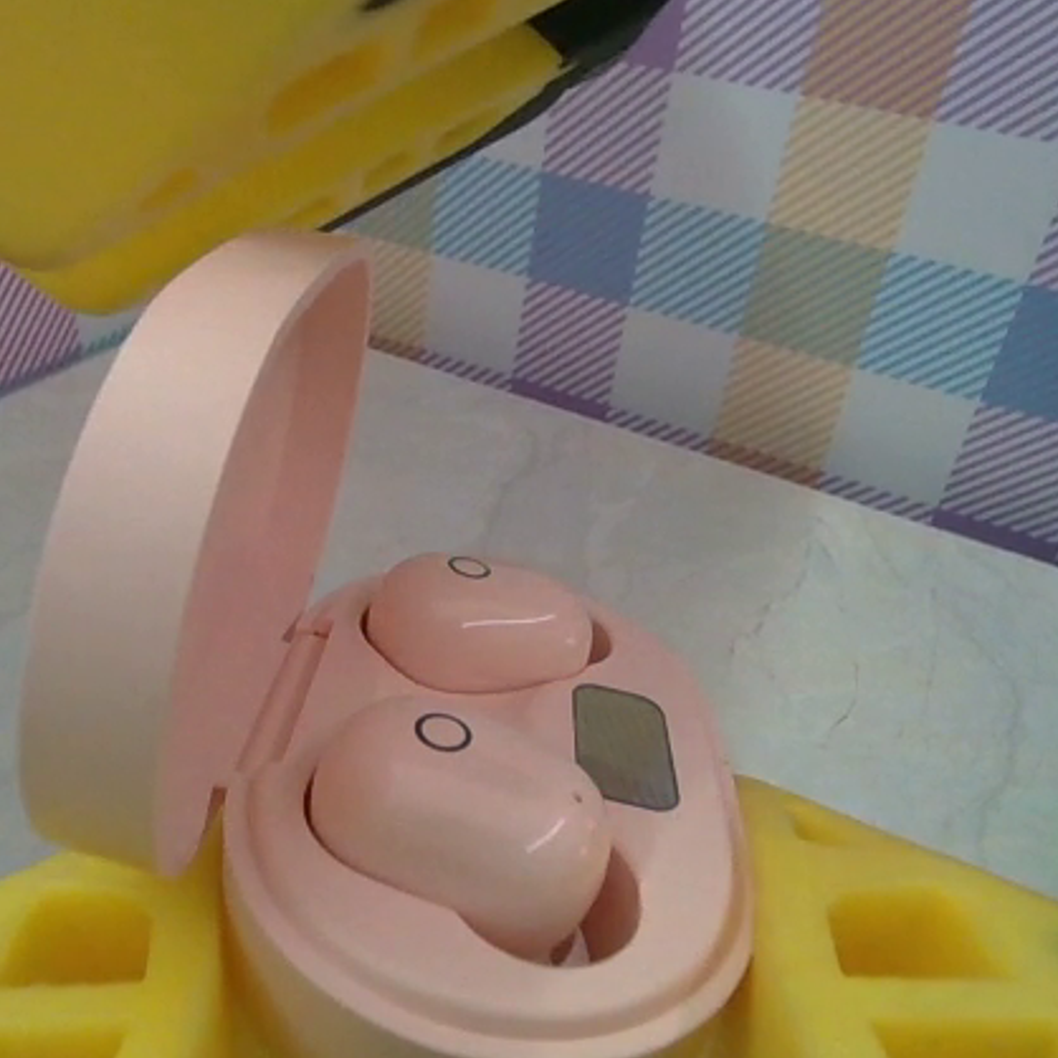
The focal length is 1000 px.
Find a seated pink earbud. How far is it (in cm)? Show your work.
Pixel: (436, 801)
Edge pixels: (331, 743), (598, 888)
Apparent size = sqrt((598 - 331)^2 + (888 - 743)^2) = 304 px
Physical size ≈ 2.0 cm
Distance from the camera = focal length * physical size / apparent size = 1000 * 2.0 / 304 = 6.6 cm
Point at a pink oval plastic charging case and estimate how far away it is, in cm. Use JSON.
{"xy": [132, 674], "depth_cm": 5.0}
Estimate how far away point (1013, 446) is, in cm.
69.9
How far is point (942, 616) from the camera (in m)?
0.598
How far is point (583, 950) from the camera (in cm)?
6.6
